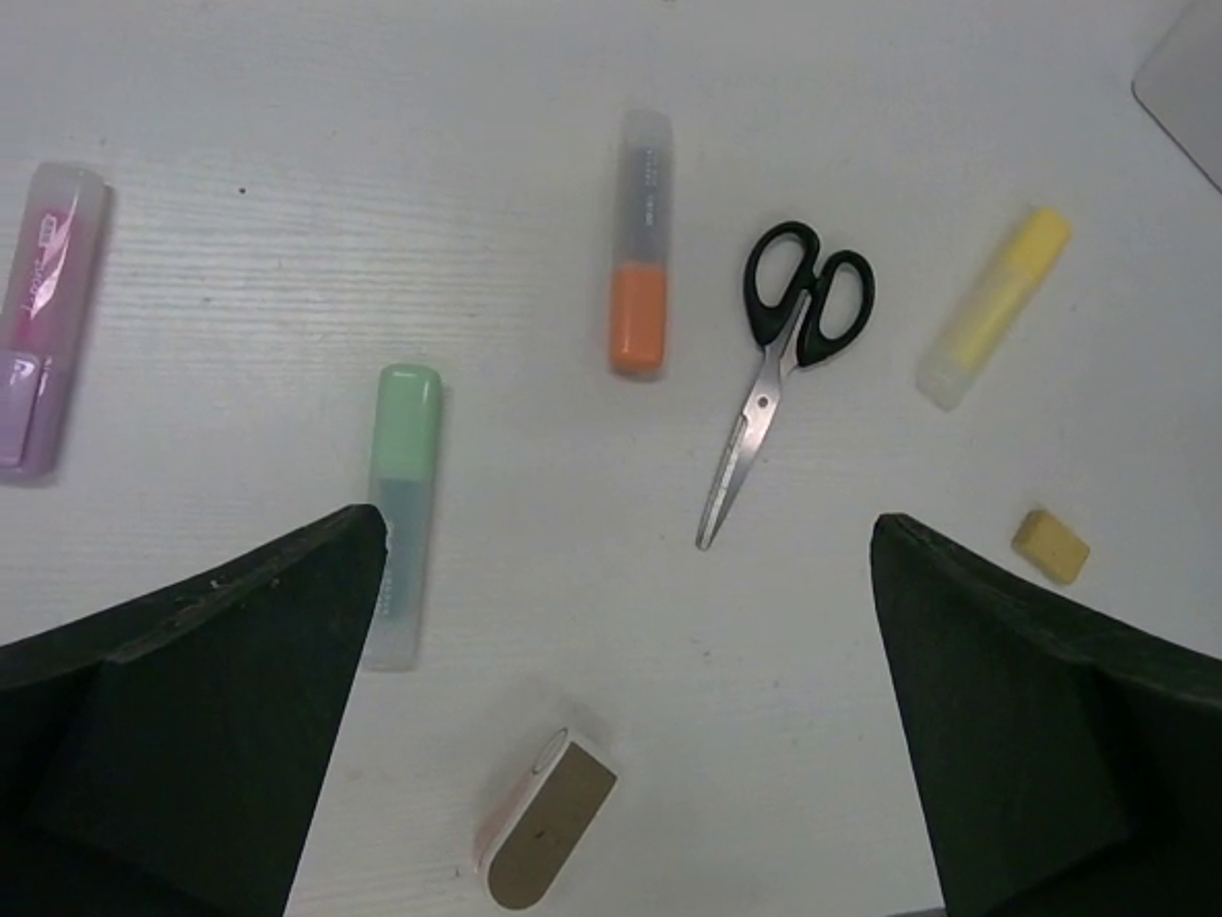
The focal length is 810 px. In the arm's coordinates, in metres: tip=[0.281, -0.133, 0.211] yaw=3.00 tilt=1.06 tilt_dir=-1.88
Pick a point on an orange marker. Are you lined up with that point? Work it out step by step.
Orange marker: pixel (640, 286)
Spot straight below the gripper: (504, 544)
Gap right in the picture ~ 0.051 m
Gap up in the picture ~ 0.110 m
Picture right, in the arm's axes = (cos(yaw), sin(yaw)) = (cos(3.00), sin(3.00)) = (-0.990, 0.141)
Picture up, in the arm's axes = (-sin(yaw), cos(yaw)) = (-0.141, -0.990)
Move = gap right * picture right + gap up * picture up = 0.051 * (-0.990, 0.141) + 0.110 * (-0.141, -0.990) = (-0.066, -0.102) m
Target = tip + move = (0.281, -0.133) + (-0.066, -0.102) = (0.215, -0.235) m
Length of the move = sqrt((-0.066)**2 + (-0.102)**2) = 0.121 m
Lined up (within 0.02 m)? 0.121 >= 0.02, so no
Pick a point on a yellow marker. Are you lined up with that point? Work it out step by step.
Yellow marker: pixel (971, 337)
Spot straight below the gripper: (504, 544)
Gap right in the picture ~ 0.219 m
Gap up in the picture ~ 0.103 m
Picture right, in the arm's axes = (cos(yaw), sin(yaw)) = (cos(3.00), sin(3.00)) = (-0.990, 0.141)
Picture up, in the arm's axes = (-sin(yaw), cos(yaw)) = (-0.141, -0.990)
Move = gap right * picture right + gap up * picture up = 0.219 * (-0.990, 0.141) + 0.103 * (-0.141, -0.990) = (-0.231, -0.071) m
Target = tip + move = (0.281, -0.133) + (-0.231, -0.071) = (0.050, -0.204) m
Length of the move = sqrt((-0.231)**2 + (-0.071)**2) = 0.242 m
Lined up (within 0.02 m)? 0.242 >= 0.02, so no
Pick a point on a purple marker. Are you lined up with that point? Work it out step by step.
Purple marker: pixel (52, 275)
Spot straight below the gripper: (504, 544)
Gap right in the picture ~ -0.169 m
Gap up in the picture ~ 0.095 m
Picture right, in the arm's axes = (cos(yaw), sin(yaw)) = (cos(3.00), sin(3.00)) = (-0.990, 0.141)
Picture up, in the arm's axes = (-sin(yaw), cos(yaw)) = (-0.141, -0.990)
Move = gap right * picture right + gap up * picture up = -0.169 * (-0.990, 0.141) + 0.095 * (-0.141, -0.990) = (0.154, -0.118) m
Target = tip + move = (0.281, -0.133) + (0.154, -0.118) = (0.435, -0.251) m
Length of the move = sqrt(0.154**2 + (-0.118)**2) = 0.194 m
Lined up (within 0.02 m)? 0.194 >= 0.02, so no
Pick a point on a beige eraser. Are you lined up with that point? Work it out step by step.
Beige eraser: pixel (1047, 544)
Spot straight below the gripper: (504, 544)
Gap right in the picture ~ 0.258 m
Gap up in the picture ~ 0.003 m
Picture right, in the arm's axes = (cos(yaw), sin(yaw)) = (cos(3.00), sin(3.00)) = (-0.990, 0.141)
Picture up, in the arm's axes = (-sin(yaw), cos(yaw)) = (-0.141, -0.990)
Move = gap right * picture right + gap up * picture up = 0.258 * (-0.990, 0.141) + 0.003 * (-0.141, -0.990) = (-0.256, 0.033) m
Target = tip + move = (0.281, -0.133) + (-0.256, 0.033) = (0.025, -0.100) m
Length of the move = sqrt((-0.256)**2 + 0.033**2) = 0.258 m
Lined up (within 0.02 m)? 0.258 >= 0.02, so no
